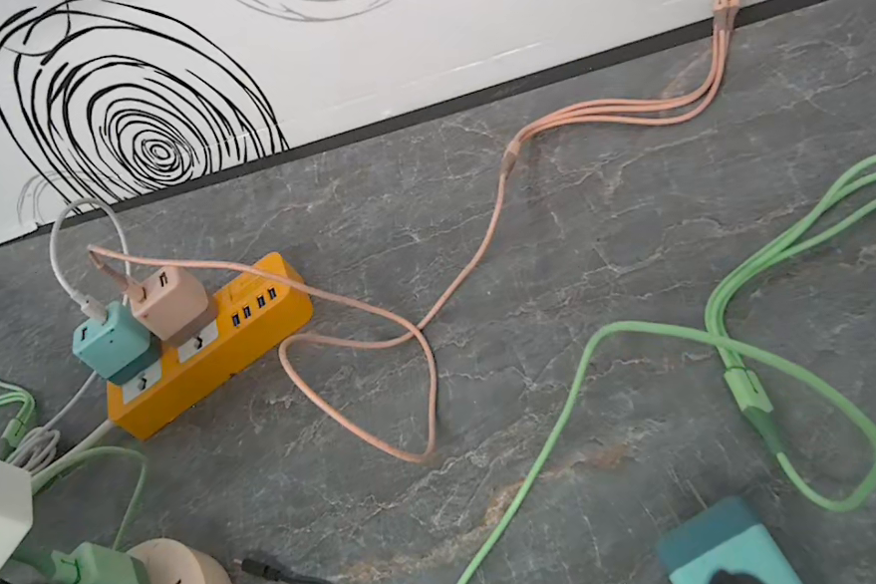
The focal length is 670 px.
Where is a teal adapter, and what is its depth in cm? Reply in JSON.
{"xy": [110, 347], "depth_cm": 46.3}
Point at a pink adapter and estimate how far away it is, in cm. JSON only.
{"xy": [171, 302], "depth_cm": 45.5}
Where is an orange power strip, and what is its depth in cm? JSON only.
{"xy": [211, 347], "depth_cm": 46.8}
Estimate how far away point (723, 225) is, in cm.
37.2
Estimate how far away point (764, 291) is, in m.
0.341
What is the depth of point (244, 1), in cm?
55.7
